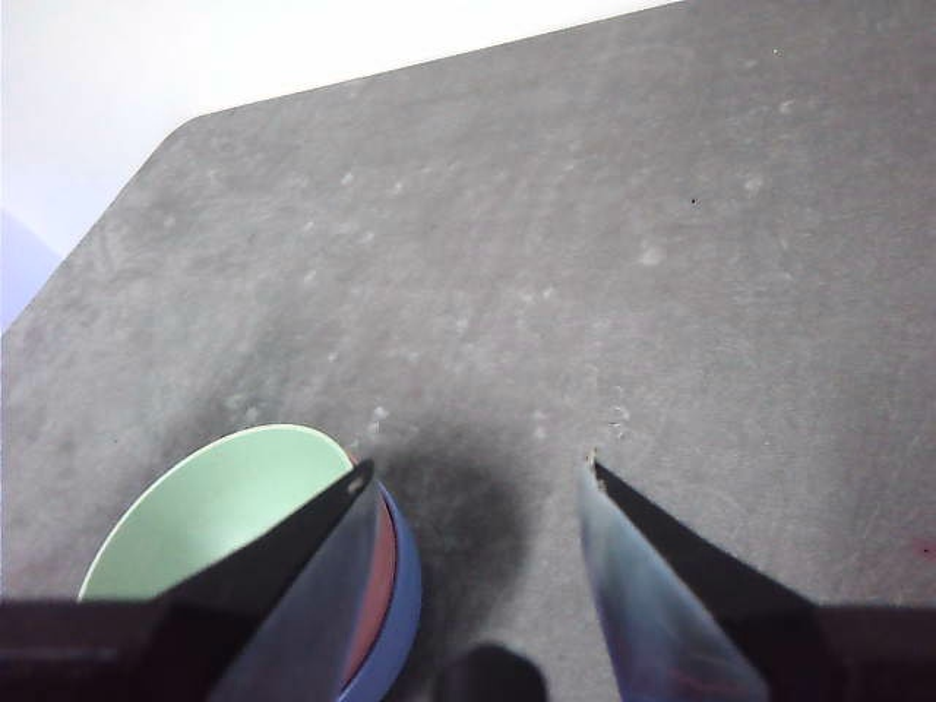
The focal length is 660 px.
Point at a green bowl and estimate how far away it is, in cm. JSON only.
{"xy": [220, 503], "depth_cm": 36.7}
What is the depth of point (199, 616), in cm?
6.2
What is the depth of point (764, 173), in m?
0.46
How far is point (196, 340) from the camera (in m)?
0.62
